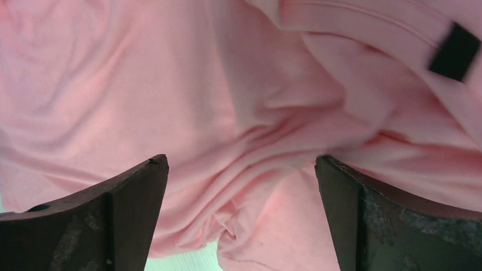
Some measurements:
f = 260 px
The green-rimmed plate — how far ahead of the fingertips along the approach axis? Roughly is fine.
Green-rimmed plate not found.
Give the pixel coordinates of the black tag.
[456, 51]
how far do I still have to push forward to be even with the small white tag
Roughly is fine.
Not in the image.
